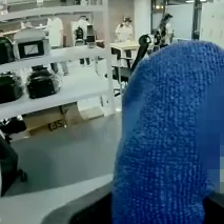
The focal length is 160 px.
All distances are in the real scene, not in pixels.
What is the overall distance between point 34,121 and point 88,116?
58.3 cm

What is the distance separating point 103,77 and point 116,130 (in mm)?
750

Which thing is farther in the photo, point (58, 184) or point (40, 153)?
point (40, 153)

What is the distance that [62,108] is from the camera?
1.727m

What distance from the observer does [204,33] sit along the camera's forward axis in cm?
310.3

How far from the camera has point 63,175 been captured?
1.219 m

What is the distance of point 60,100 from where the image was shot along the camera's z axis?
1.581m

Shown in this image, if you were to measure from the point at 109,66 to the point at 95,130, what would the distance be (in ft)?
2.173

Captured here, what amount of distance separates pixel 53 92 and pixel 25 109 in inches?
12.86

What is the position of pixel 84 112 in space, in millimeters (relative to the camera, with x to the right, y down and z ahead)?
(-323, 1, 1931)

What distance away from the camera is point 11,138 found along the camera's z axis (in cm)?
182.7

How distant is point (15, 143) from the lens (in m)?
1.601

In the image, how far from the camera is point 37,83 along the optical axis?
159.6cm

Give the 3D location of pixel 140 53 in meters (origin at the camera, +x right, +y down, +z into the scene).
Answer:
(0.400, -0.884, 2.261)

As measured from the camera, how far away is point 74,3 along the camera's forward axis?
130.7cm

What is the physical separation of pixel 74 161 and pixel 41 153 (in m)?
0.351

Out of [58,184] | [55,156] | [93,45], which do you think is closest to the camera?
[58,184]

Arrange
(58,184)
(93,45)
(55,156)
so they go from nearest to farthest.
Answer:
(58,184)
(55,156)
(93,45)

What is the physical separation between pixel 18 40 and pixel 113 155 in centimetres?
130.0

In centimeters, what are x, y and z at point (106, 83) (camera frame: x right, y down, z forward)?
(-6.6, -32.4, 184.0)

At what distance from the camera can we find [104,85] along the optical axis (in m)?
1.777

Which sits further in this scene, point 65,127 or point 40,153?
point 65,127

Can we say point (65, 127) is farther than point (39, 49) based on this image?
Yes
